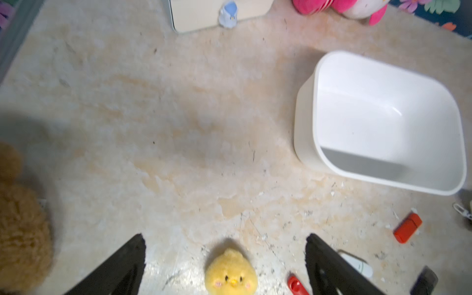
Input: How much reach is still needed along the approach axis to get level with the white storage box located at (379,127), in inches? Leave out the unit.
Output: 8.4
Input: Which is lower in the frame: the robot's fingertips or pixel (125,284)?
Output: pixel (125,284)
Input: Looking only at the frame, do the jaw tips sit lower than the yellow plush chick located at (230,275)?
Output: no
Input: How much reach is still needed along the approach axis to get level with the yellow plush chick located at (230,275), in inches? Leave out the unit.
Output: 1.8
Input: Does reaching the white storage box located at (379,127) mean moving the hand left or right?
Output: right
